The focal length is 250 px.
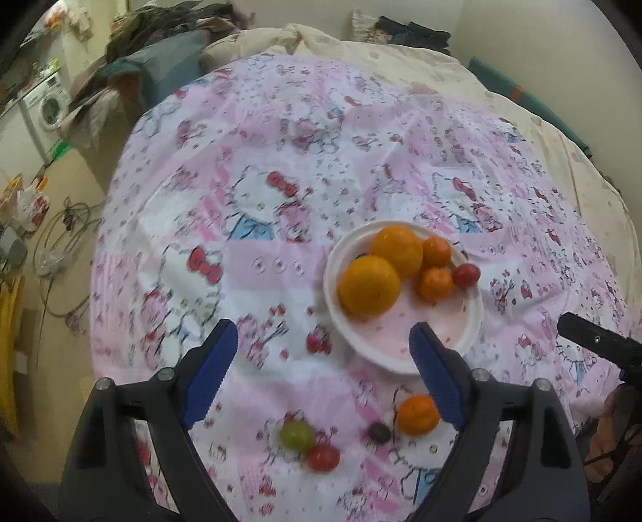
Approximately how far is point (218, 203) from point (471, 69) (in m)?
1.59

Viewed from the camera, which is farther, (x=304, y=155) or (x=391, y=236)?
(x=304, y=155)

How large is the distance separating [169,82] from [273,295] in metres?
0.42

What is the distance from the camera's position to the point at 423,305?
0.28 m

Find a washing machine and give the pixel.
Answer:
[44,109]

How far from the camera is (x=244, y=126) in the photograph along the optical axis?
342mm

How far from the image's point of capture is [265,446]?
171mm

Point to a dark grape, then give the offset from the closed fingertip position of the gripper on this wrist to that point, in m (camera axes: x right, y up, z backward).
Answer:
(379, 433), offset (0.054, -0.130, -0.055)

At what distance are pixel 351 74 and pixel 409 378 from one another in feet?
2.39

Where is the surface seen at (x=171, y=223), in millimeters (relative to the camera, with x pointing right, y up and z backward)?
(-183, 41, -258)

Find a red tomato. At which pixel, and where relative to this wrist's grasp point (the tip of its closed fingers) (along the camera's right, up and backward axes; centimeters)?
(466,275), offset (17.4, 1.3, -13.1)

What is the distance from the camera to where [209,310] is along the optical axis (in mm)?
222

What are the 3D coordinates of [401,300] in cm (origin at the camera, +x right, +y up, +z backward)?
(9.3, -5.1, -28.2)

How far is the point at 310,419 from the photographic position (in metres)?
0.20

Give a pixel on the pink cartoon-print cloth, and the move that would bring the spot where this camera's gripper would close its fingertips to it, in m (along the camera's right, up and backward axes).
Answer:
(281, 161), offset (-0.063, 0.184, -0.229)

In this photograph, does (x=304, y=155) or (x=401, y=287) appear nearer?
(x=401, y=287)

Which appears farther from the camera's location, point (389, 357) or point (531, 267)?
point (531, 267)

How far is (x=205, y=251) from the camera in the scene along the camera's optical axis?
250 mm

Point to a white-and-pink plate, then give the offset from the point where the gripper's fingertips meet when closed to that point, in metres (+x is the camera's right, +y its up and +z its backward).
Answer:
(453,323), offset (0.158, -0.044, -0.132)

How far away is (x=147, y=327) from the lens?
19.6 centimetres

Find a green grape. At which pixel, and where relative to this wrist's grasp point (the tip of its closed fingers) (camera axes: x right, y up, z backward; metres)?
(297, 435), offset (-0.021, -0.115, -0.038)

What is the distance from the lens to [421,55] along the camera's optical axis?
0.84 metres

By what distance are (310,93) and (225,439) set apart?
583 mm
